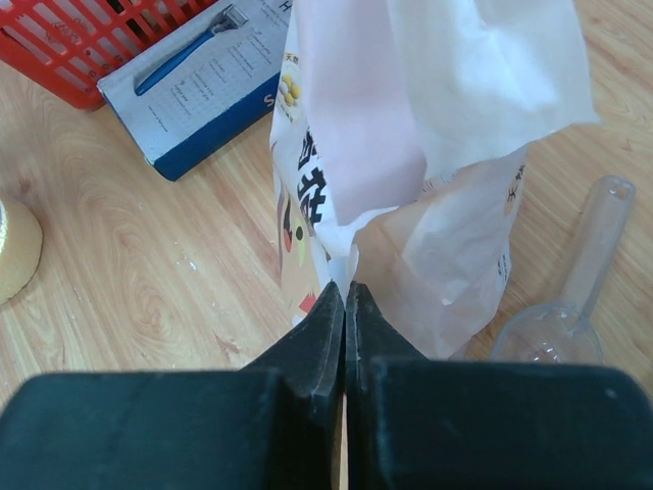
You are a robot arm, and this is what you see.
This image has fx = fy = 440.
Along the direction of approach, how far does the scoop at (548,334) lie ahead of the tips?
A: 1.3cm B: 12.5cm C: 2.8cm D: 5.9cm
D
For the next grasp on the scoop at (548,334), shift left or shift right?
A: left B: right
B
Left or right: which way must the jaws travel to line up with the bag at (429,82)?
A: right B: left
A
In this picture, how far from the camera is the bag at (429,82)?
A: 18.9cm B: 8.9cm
B
